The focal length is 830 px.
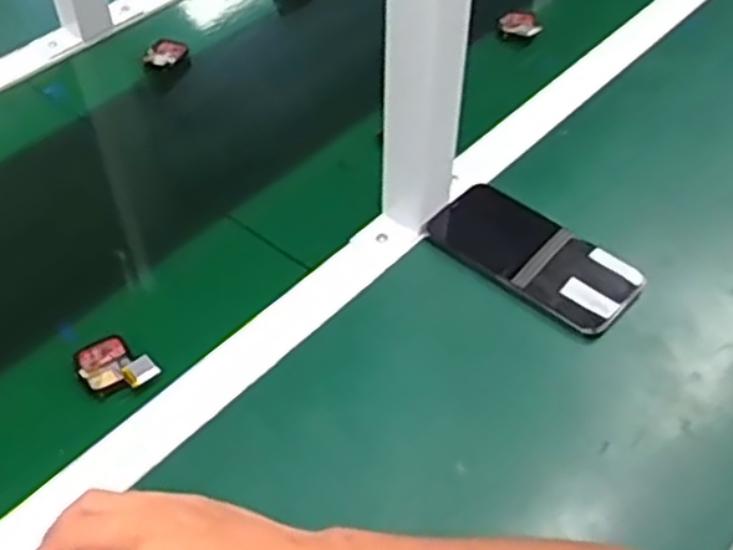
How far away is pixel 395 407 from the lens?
535mm

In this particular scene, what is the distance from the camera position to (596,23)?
1.280m

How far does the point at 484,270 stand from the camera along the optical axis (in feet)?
2.004

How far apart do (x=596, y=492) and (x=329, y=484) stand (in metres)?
0.164

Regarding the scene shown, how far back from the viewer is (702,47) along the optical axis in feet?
2.610

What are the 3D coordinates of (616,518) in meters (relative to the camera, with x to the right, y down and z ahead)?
(0.151, 0.147, 0.496)

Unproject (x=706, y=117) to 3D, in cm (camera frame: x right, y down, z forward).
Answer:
(29.2, -13.5, 72.6)

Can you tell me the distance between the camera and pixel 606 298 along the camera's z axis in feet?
1.923

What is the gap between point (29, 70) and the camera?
82.8cm

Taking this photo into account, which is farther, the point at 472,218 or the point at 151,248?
the point at 151,248

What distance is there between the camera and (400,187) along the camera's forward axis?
628 millimetres

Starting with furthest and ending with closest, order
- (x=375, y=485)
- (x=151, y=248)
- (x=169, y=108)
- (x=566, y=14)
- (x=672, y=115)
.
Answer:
(x=566, y=14) > (x=151, y=248) > (x=169, y=108) > (x=672, y=115) > (x=375, y=485)

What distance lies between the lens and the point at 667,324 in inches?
22.90

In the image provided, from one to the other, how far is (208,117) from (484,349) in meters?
0.375

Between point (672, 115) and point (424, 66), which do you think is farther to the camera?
point (672, 115)

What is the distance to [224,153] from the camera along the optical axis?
2.601 ft

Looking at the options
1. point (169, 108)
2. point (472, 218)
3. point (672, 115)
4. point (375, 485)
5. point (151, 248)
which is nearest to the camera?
point (375, 485)

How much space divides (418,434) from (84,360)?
23.4 cm

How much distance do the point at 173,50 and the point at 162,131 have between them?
0.079 meters

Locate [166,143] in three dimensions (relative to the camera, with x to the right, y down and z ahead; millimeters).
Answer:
(-203, -133, 835)

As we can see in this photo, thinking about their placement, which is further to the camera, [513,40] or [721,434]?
[513,40]

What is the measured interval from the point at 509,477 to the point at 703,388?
15.0 cm

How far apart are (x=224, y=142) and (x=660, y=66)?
1.323 ft
